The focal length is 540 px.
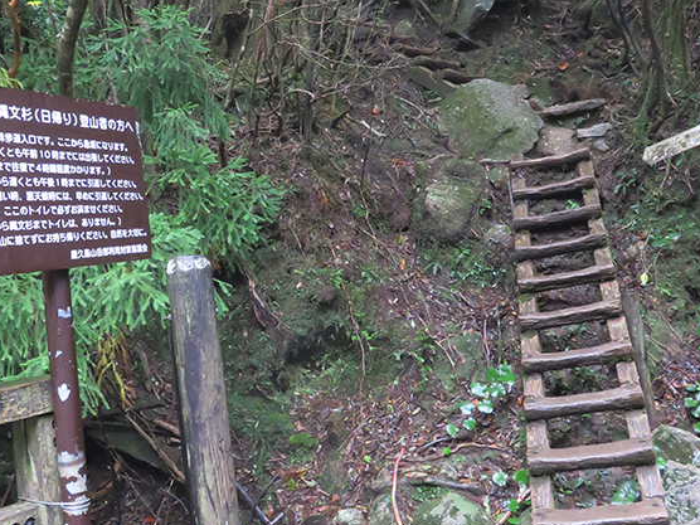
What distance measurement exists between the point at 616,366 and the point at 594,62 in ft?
21.4

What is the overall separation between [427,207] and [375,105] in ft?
7.60

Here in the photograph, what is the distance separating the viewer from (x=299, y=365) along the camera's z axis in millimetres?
5027

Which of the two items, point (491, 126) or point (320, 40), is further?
point (491, 126)

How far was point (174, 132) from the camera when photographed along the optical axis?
3582mm

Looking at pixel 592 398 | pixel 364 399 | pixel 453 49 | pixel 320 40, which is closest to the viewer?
pixel 592 398

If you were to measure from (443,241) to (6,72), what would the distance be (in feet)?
14.0

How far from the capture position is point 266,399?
481 centimetres

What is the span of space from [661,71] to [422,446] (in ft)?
14.9

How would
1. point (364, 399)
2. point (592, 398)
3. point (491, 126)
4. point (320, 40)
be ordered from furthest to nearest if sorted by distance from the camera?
point (491, 126), point (320, 40), point (364, 399), point (592, 398)

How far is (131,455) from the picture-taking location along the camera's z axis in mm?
4258

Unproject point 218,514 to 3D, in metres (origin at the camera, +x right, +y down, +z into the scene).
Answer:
(-0.58, 1.11, 2.40)

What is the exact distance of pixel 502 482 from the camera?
12.5 ft

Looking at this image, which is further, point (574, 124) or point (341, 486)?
point (574, 124)

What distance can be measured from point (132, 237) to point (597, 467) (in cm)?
302

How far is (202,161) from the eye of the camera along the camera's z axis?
12.1 feet

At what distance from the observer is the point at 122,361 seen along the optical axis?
14.2 ft

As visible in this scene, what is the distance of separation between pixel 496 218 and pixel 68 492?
5.25m

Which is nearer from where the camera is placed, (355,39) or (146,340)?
(146,340)

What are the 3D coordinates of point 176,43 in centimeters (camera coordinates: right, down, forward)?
(-118, -149, 360)

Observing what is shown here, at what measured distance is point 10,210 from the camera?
1.70 meters

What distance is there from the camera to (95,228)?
197cm

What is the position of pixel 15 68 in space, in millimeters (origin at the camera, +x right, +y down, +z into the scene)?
(-2059, -1194, 3226)
